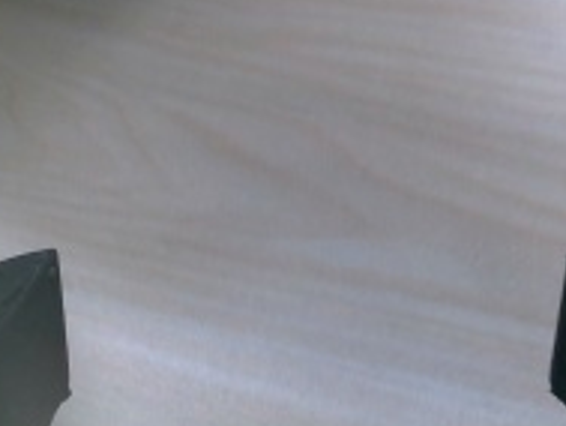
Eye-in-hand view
<question>Compute the depth of the spot at pixel (525, 88) in camera coordinates. Give it in cm. No need to be exact.</question>
<answer>20 cm.</answer>
<question>Compute the depth of the spot at pixel (40, 139) in camera coordinates. Give it in cm. No need to be exact.</question>
<answer>19 cm.</answer>
<question>Compute the depth of the spot at pixel (7, 1) in camera coordinates. Give it in cm. No need to be exact.</question>
<answer>23 cm.</answer>
<question>Compute the depth of the spot at pixel (121, 388) in camera coordinates. Give it in cm. No need to be exact.</question>
<answer>15 cm.</answer>
<question>Compute the depth of the spot at pixel (300, 187) in camera coordinates. Give it in cm. No need to be exact.</question>
<answer>18 cm.</answer>
